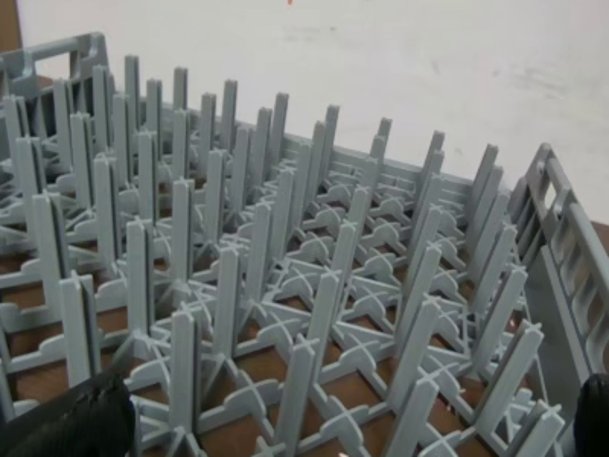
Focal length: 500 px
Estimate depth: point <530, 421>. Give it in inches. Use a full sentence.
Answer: The z-distance from the camera to point <530, 421> is 8.0 in.
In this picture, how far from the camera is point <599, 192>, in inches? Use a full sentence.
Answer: Point <599, 192> sits 21.9 in from the camera.
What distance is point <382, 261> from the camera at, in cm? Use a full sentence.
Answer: Seen from the camera, point <382, 261> lies at a depth of 39.6 cm.
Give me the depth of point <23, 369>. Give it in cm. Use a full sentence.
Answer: In camera coordinates, point <23, 369> has a depth of 28.5 cm.
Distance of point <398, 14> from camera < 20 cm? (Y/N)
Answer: N
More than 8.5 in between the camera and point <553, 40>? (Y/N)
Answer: Y
